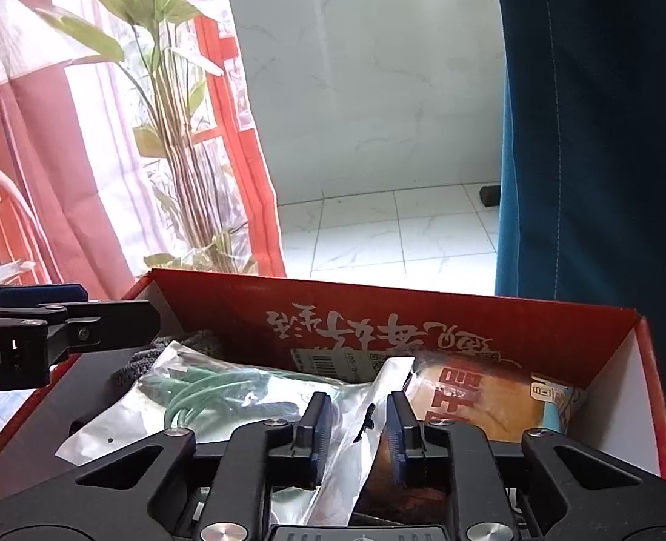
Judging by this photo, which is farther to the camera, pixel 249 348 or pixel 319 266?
pixel 319 266

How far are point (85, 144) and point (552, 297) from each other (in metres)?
0.594

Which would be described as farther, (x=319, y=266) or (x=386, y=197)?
(x=386, y=197)

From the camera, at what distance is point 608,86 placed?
21.0cm

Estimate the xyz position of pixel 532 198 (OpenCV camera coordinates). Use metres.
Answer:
(0.132, -0.050, 0.279)

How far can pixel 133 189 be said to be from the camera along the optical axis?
643 mm

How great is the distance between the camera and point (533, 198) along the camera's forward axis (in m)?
0.278

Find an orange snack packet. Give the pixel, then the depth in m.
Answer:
(477,399), 0.178 m

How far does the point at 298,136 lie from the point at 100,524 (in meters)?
1.928

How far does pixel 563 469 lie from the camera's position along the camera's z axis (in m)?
0.067

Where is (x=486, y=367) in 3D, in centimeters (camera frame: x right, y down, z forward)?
(7.1, 4.5, 20.0)

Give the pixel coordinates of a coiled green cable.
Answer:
(208, 388)

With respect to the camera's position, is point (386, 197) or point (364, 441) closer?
point (364, 441)

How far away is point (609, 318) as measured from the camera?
7.64 inches

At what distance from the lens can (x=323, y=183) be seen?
78.01 inches

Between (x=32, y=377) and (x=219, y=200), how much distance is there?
73.3cm

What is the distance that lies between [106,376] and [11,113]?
1.335 feet

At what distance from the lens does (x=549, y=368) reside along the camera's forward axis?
220 mm

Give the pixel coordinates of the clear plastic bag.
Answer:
[252, 406]

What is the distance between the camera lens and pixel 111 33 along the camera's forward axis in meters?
0.544
